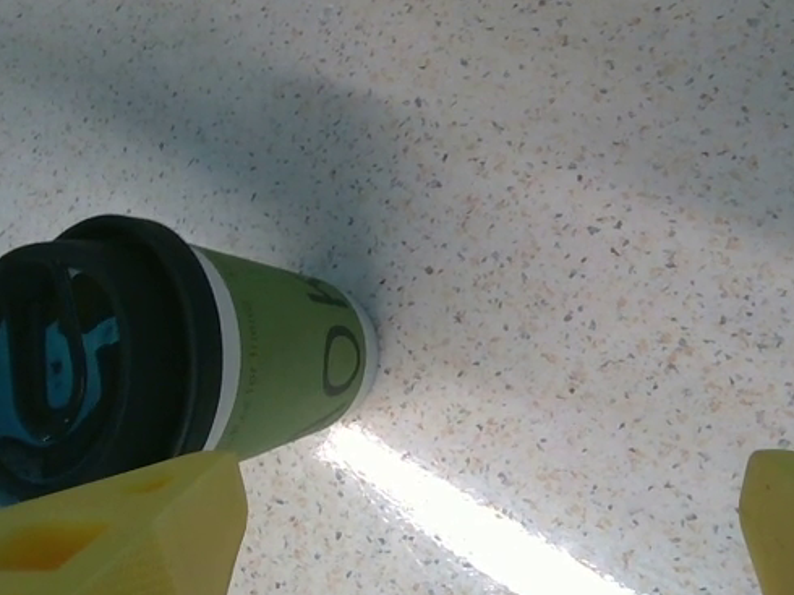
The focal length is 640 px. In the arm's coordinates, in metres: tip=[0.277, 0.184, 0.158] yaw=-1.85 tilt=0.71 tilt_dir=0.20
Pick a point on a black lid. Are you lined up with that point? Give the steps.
Black lid: pixel (85, 389)
Where the gripper would land if lowered vertically: (641, 402)
Offset right in the picture ≈ -0.124 m
Offset up in the picture ≈ 0.009 m
Picture right, in the arm's axes = (cos(yaw), sin(yaw)) = (cos(-1.85), sin(-1.85)) = (-0.276, -0.961)
Picture up, in the arm's axes = (-sin(yaw), cos(yaw)) = (0.961, -0.276)
Move = offset right · picture right + offset up · picture up = -0.124 · (-0.276, -0.961) + 0.009 · (0.961, -0.276) = (0.043, 0.117) m
Goal = tip + move = (0.277, 0.184) + (0.043, 0.117) = (0.320, 0.301) m
Length of the move = √(0.043² + 0.117²) = 0.125 m
Lined up (within 0.02 m)? 0.125 ≥ 0.02, so no
